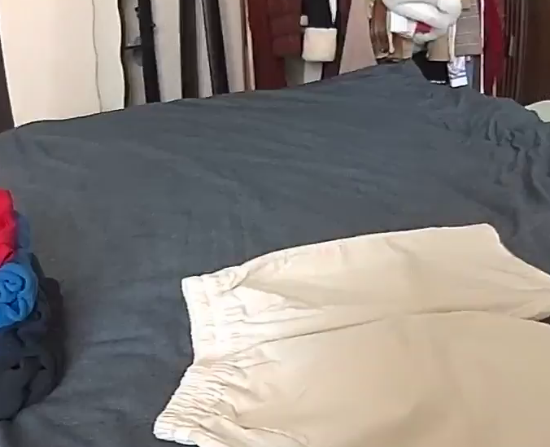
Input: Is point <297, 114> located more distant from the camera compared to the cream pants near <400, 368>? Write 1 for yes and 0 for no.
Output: 1
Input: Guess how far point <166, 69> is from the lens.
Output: about 203.9cm
